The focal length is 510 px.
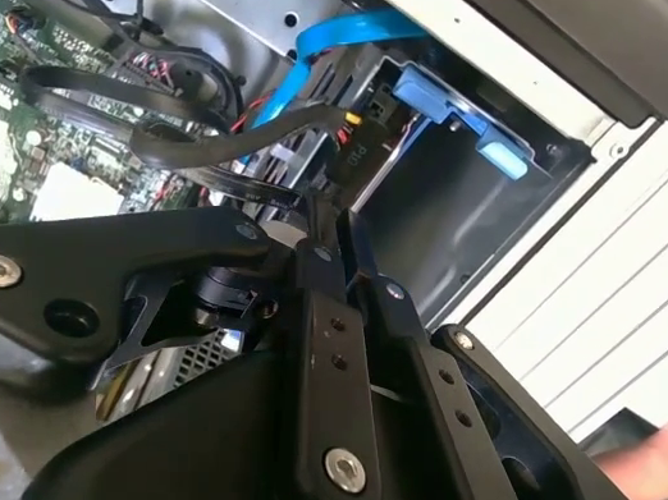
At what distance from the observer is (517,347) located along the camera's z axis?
0.397m

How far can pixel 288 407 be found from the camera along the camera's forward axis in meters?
0.076

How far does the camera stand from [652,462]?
0.603m

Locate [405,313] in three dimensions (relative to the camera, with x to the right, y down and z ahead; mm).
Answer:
(16, 15, 120)

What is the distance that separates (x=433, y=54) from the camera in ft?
0.503

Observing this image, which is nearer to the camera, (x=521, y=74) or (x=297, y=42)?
(x=521, y=74)

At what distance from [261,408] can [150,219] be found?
0.144 feet

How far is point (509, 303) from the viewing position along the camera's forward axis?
378 mm

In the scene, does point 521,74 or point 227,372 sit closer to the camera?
point 227,372

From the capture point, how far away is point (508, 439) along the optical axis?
104 millimetres

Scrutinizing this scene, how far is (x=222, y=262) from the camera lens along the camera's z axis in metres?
0.102

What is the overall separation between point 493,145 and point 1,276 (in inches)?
5.24

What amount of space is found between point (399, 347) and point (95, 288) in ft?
0.194

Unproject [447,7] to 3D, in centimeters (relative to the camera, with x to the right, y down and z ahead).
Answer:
(2.9, -6.1, 12.8)

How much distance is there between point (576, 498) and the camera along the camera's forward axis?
8.6cm

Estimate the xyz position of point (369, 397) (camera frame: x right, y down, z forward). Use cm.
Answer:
(0.6, 2.4, 8.2)

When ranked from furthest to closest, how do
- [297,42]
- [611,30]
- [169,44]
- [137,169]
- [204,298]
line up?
[137,169], [169,44], [297,42], [611,30], [204,298]

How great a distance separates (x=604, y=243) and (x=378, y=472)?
0.339m

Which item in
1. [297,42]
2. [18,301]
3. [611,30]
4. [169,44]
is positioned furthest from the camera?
[169,44]

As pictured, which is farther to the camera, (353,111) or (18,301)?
(353,111)

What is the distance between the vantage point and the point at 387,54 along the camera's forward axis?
0.485ft

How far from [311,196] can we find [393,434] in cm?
8.4

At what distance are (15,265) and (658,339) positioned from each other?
447 mm
